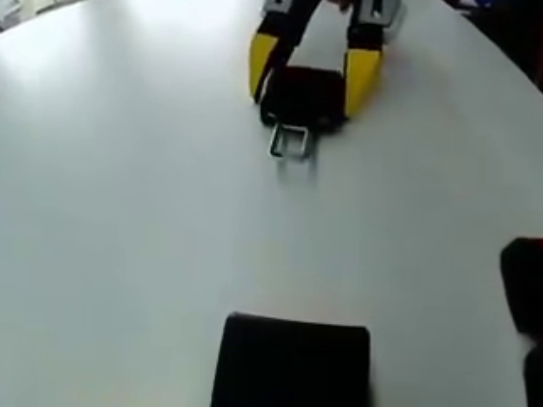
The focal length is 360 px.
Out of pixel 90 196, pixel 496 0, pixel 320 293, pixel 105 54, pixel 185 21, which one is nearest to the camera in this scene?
pixel 320 293

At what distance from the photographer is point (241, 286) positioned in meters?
0.15

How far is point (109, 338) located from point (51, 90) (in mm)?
269

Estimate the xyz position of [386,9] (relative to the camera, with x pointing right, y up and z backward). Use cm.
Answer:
(7.5, 13.3, -20.7)

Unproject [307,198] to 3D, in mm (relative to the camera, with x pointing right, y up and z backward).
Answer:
(18, 3, -185)

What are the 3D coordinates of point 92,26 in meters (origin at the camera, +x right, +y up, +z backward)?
(-0.238, 0.251, -0.402)

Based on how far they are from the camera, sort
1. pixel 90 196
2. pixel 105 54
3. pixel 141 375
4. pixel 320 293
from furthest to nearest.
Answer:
pixel 105 54, pixel 90 196, pixel 320 293, pixel 141 375

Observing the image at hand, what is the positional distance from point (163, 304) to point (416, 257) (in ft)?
0.40

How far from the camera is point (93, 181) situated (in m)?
0.20

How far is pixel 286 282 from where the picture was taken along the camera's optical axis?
0.506 ft

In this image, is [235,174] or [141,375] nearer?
[141,375]

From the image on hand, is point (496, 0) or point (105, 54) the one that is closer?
point (105, 54)

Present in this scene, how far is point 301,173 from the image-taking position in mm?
197

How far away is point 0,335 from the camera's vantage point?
137 millimetres

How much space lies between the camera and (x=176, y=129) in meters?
0.23

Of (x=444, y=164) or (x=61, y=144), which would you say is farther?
(x=61, y=144)

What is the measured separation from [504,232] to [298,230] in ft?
0.39

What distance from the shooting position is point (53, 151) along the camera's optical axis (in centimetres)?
22.5

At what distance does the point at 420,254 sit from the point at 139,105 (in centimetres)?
21.5

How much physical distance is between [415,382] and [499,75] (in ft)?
1.05

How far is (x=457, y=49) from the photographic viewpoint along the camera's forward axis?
32.2 cm

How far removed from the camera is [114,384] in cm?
12.5

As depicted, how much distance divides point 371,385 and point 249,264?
0.07m
